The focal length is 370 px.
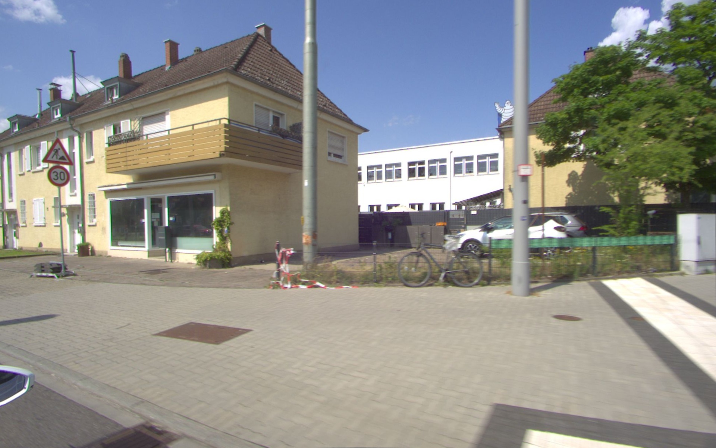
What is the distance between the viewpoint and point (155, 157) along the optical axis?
518 inches

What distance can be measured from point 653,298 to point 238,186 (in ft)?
38.9

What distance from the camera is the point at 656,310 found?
5.68 metres

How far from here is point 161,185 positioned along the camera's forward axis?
14678 millimetres

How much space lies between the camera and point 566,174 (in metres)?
18.6

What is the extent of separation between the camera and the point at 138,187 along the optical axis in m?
15.5

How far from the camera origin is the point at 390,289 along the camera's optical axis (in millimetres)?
7593

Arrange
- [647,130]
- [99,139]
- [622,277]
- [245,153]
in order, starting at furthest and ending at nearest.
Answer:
[99,139]
[245,153]
[647,130]
[622,277]

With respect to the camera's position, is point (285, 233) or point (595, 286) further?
point (285, 233)

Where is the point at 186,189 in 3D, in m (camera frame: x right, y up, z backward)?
(-6.51, 1.49, -13.88)

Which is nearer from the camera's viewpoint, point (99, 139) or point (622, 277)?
point (622, 277)

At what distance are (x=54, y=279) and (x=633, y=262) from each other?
52.2ft

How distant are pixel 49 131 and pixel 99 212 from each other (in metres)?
6.24

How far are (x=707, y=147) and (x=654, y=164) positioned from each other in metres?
5.13

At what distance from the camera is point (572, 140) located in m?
16.9

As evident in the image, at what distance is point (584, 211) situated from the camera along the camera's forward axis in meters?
16.9

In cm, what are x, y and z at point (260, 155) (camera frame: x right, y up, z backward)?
(-333, 245, -1247)

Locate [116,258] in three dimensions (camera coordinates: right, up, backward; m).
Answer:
(-10.28, -1.12, -15.54)

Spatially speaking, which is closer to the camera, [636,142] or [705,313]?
[705,313]

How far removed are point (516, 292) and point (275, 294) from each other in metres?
4.68

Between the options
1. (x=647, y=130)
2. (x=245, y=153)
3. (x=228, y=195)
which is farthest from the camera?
(x=228, y=195)

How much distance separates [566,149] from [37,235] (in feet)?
92.0

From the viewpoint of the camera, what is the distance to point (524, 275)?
6731 millimetres
